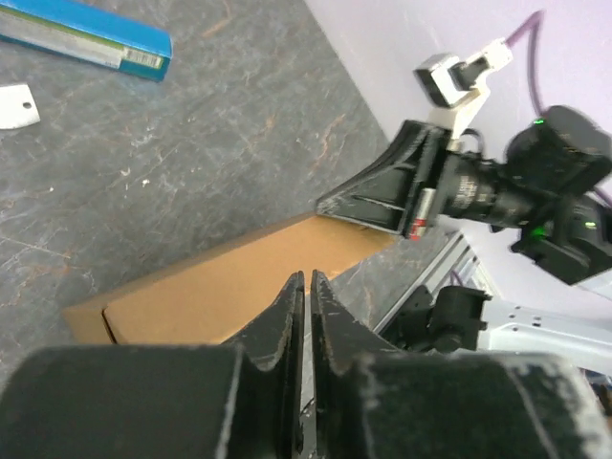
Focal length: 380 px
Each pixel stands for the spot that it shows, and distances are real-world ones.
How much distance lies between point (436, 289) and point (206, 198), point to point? Roughly 470 mm.
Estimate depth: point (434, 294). Roughly 717 mm.
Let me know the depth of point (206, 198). Roughly 498 mm.
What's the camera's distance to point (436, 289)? Roughly 723 mm.
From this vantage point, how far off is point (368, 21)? Roughly 734 mm.
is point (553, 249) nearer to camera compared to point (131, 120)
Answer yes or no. Yes.
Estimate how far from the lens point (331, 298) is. Roughly 111 mm.
